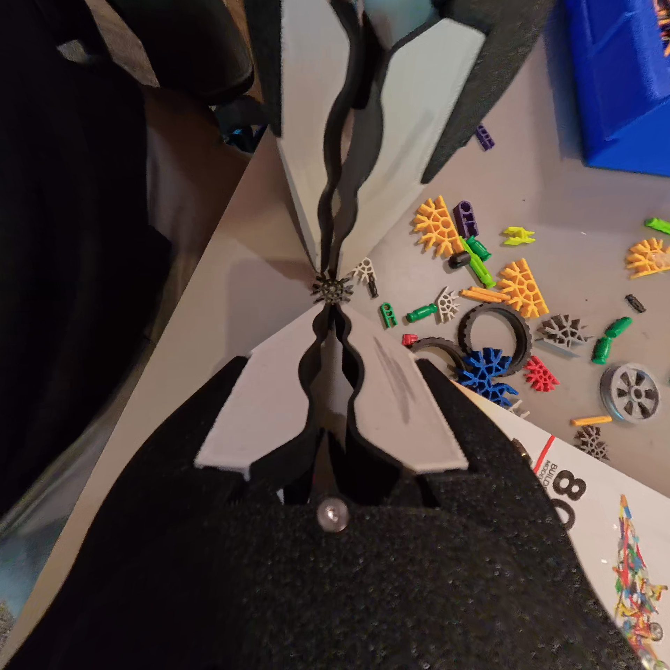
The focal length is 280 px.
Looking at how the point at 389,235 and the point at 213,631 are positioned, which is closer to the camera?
the point at 213,631

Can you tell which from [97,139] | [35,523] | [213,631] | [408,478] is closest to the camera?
[213,631]

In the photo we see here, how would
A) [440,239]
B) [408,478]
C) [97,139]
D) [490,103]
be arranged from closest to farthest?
1. [408,478]
2. [490,103]
3. [440,239]
4. [97,139]

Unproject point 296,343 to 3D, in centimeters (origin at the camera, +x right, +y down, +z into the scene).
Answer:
(-1.4, 0.3, 10.2)

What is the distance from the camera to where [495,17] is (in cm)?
7.8

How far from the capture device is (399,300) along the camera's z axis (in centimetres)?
16.7

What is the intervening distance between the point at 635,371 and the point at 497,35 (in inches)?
8.08

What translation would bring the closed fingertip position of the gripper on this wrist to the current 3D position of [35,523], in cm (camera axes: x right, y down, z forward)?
(-22.7, 15.7, 6.0)

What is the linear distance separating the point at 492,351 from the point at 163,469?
15.6 cm

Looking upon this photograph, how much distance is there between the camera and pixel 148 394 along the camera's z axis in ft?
0.457

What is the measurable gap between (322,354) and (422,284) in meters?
0.074

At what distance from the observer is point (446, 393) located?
0.270 ft

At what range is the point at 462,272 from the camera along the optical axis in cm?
17.6

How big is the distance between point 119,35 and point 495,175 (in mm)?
1419

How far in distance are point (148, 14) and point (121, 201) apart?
0.678 feet

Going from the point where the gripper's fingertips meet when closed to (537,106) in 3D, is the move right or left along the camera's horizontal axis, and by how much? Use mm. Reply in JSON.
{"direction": "right", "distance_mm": 147}

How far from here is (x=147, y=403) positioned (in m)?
0.139

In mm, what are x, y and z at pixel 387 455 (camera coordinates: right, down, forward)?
(12, 28, 66)

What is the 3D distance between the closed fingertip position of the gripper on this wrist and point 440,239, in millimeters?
79

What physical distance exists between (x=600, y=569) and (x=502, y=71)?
23.9 centimetres

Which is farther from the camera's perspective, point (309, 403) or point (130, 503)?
point (309, 403)

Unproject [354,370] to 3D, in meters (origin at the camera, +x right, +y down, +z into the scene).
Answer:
(0.007, 0.013, 0.102)

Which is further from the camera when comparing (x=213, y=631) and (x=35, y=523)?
(x=35, y=523)

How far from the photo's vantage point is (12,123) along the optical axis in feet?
0.433

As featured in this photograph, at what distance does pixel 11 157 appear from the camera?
130 mm

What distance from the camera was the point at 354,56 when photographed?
9.3 cm

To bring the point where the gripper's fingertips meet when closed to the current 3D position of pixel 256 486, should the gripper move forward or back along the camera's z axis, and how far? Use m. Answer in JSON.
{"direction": "back", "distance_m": 0.094}
